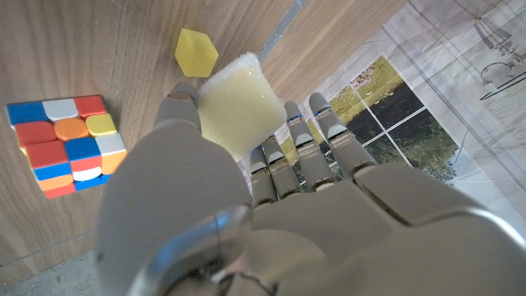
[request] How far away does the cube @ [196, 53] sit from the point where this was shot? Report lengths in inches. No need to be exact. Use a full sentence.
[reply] Relative to the camera, the cube @ [196, 53] sits at a depth of 6 in.
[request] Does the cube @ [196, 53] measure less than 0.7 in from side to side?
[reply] No
